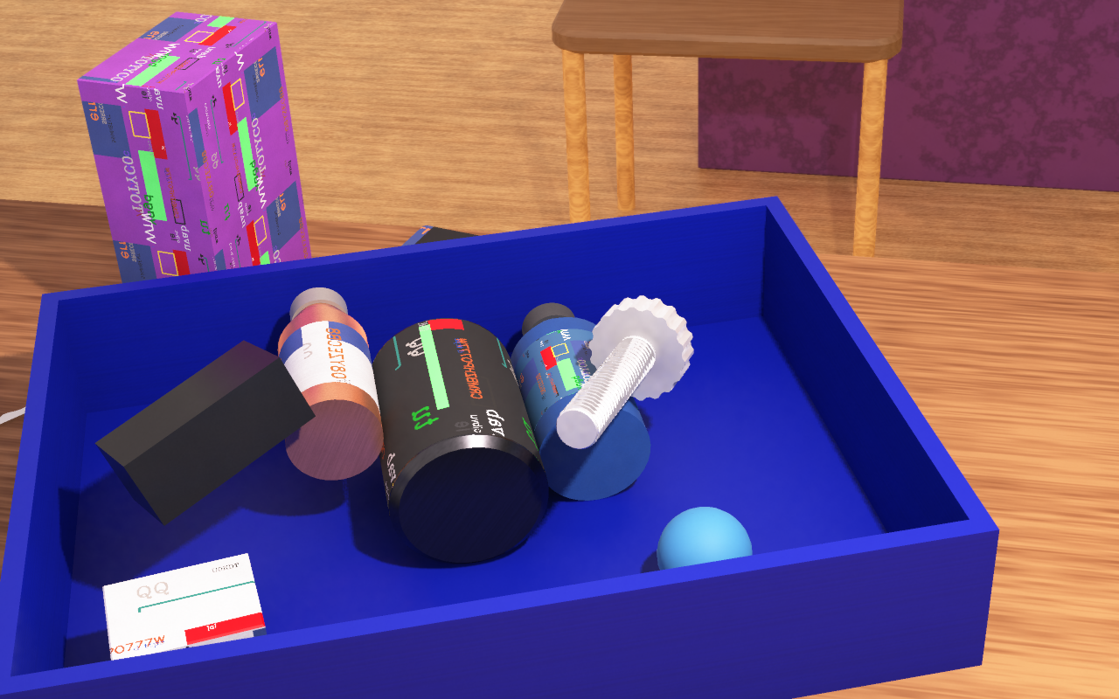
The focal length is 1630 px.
**Question:** Compute the depth of the bottle at pixel <551, 387> in camera coordinates.
**Answer:** 0.797 meters

**Question:** Depth check: which is nearer the camera, the surface at <677, 52> or the can at pixel <456, 443>?
**Answer:** the can at pixel <456, 443>

**Question:** farther from camera: the bolt at pixel <630, 360> or the surface at <424, 138>?
**Answer:** the surface at <424, 138>

